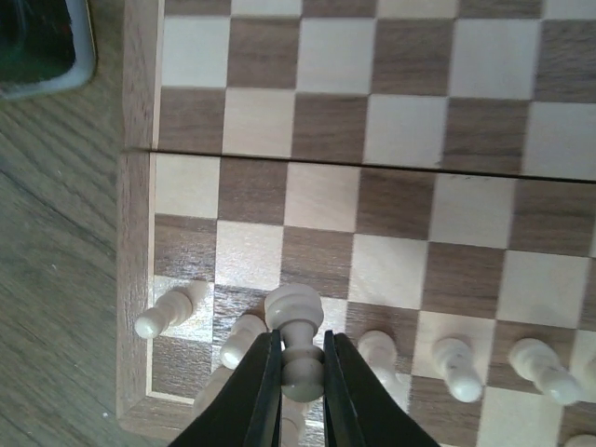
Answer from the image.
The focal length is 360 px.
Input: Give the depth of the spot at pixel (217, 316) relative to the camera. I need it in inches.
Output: Looking through the camera, the spot at pixel (217, 316) is about 6.7 in away.
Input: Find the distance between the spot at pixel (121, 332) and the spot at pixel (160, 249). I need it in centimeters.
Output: The direct distance between the spot at pixel (121, 332) and the spot at pixel (160, 249) works out to 4.9 cm.
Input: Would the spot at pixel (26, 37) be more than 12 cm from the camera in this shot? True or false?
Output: true
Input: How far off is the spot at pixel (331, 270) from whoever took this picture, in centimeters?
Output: The range from the camera to the spot at pixel (331, 270) is 15.8 cm.
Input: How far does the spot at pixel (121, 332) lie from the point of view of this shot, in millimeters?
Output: The spot at pixel (121, 332) is at a depth of 179 mm.
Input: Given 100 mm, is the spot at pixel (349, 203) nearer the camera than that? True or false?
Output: false
